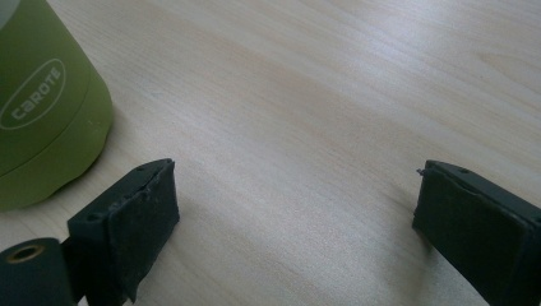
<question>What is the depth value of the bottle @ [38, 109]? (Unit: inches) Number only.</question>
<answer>3.1</answer>
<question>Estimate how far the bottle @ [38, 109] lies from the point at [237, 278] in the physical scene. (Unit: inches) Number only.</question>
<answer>3.1</answer>
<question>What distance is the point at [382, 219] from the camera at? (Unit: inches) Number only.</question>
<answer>3.9</answer>
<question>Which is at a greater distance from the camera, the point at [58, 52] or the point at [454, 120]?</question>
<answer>point at [454, 120]</answer>
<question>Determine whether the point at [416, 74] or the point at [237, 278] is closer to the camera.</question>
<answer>point at [237, 278]</answer>
